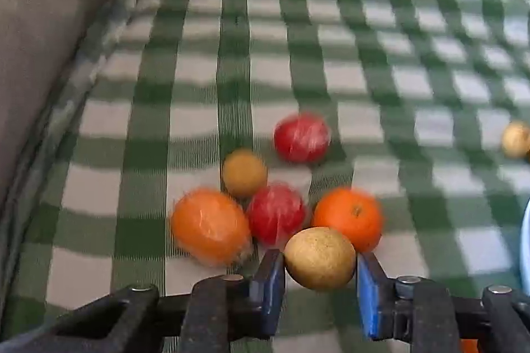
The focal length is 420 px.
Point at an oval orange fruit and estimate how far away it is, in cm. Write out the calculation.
Pixel: (353, 212)
Edge pixels: (321, 199), (381, 233)
Size in the image = √((381 - 321)² + (233 - 199)²) = 69 px
Actual size ≈ 3.7 cm
Depth = focal length × actual size / size in the image = 420 × 3.7 / 69 = 22.5 cm
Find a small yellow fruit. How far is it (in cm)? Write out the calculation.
Pixel: (319, 257)
Edge pixels: (320, 227), (320, 290)
Size in the image = 290 - 227 = 63 px
Actual size ≈ 2.3 cm
Depth = focal length × actual size / size in the image = 420 × 2.3 / 63 = 15.3 cm
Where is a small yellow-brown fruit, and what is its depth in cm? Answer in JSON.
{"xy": [517, 136], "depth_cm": 31.3}
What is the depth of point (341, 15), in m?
0.408
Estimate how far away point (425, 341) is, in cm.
7.4
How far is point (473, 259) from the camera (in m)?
0.240
